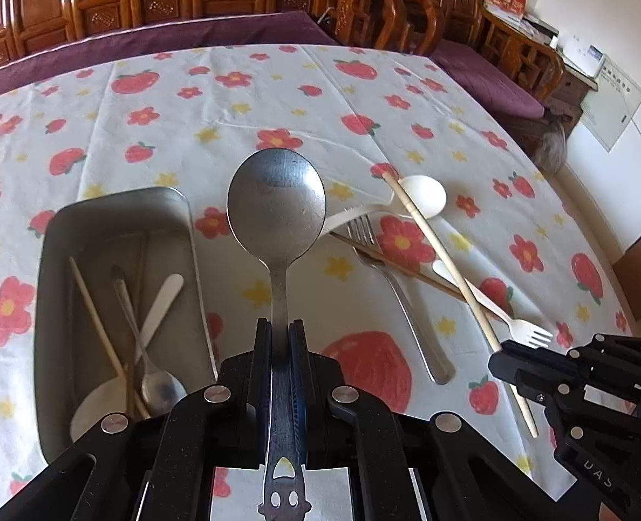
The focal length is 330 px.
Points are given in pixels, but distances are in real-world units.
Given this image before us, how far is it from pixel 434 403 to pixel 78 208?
328 mm

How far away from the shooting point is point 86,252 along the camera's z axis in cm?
24.2

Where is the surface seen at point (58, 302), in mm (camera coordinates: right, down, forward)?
(-198, 35, 193)

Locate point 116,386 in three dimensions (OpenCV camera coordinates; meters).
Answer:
(-0.140, 0.092, 0.190)

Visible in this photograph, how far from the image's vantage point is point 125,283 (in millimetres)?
236

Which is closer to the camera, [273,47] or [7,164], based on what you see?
[7,164]

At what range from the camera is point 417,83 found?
21.70 inches

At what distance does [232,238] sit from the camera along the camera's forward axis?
28.7cm

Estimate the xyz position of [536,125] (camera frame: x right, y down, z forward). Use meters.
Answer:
(0.871, -0.508, 1.027)

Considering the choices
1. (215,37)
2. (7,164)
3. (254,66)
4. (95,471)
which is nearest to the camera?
(95,471)

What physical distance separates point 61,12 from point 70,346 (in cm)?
123.5

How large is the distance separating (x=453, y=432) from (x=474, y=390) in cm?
22.5

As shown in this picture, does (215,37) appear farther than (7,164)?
Yes

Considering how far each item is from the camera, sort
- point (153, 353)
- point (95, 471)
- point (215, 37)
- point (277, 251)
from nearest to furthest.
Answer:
point (95, 471) → point (277, 251) → point (153, 353) → point (215, 37)

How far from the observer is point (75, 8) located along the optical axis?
2.135 ft

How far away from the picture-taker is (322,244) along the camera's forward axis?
302mm

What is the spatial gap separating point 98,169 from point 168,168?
86 mm

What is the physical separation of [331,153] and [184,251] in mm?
206

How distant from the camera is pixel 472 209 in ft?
1.232

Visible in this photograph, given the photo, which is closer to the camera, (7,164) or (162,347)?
(162,347)

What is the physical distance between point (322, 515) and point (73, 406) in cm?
19.4

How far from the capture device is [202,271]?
10.36 inches

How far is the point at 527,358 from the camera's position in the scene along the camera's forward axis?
0.154 m
